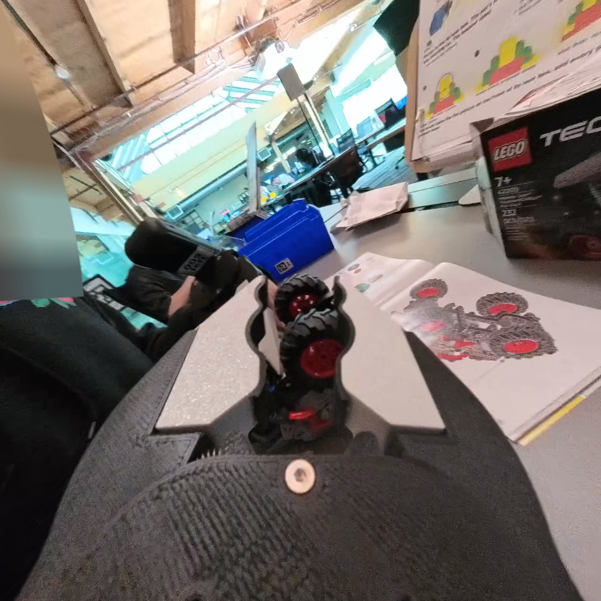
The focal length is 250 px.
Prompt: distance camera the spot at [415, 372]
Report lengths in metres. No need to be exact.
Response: ~0.08 metres

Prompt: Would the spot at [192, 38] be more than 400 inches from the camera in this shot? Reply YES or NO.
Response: NO

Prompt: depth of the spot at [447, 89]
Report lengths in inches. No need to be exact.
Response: ~15 inches

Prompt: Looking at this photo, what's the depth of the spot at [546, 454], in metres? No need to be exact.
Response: ~0.15 metres

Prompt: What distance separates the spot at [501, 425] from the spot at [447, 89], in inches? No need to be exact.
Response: ~18 inches

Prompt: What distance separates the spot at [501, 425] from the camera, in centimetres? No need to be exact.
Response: ~17 centimetres

